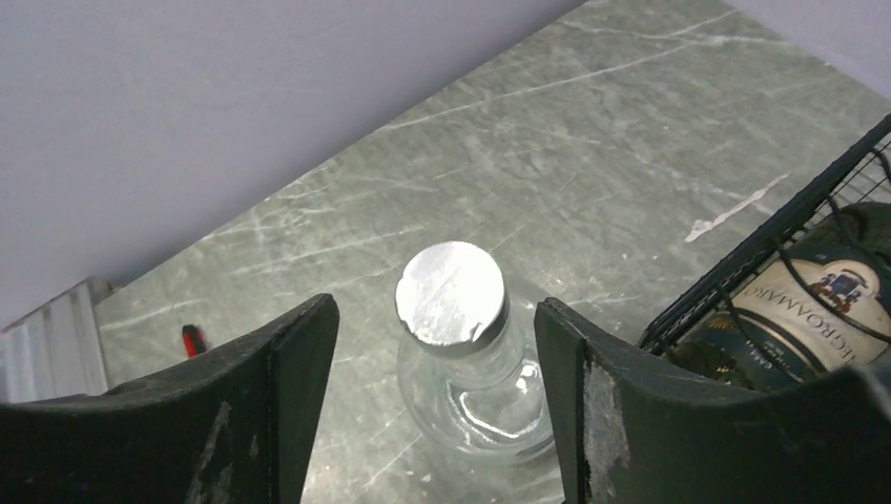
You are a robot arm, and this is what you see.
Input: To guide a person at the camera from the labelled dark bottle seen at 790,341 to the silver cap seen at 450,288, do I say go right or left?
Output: left
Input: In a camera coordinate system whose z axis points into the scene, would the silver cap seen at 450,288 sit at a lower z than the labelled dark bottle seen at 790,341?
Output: yes
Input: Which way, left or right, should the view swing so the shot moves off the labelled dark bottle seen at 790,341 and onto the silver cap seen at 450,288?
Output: left
